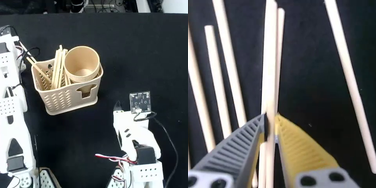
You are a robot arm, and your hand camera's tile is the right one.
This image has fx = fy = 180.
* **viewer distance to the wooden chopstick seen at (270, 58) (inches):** 4.7
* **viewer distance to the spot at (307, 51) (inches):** 4.8
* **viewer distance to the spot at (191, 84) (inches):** 4.7
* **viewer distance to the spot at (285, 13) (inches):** 4.5
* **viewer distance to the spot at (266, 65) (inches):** 4.8
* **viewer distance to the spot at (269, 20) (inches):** 4.5
